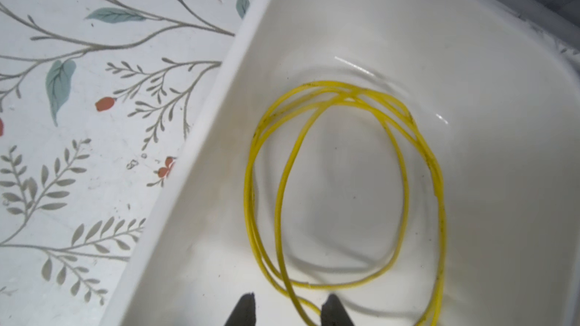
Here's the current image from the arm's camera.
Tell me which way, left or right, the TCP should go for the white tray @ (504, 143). Right.
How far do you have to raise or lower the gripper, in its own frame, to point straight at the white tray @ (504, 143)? Up 3.6 centimeters.
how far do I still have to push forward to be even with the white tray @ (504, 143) Roughly 6.8 centimeters.
